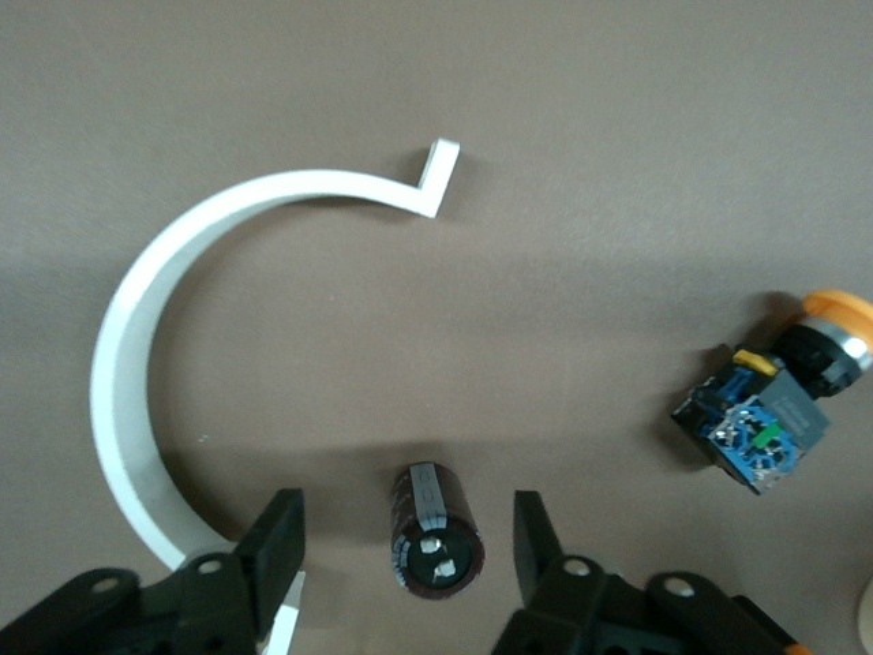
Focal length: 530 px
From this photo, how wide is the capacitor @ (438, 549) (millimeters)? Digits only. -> 26
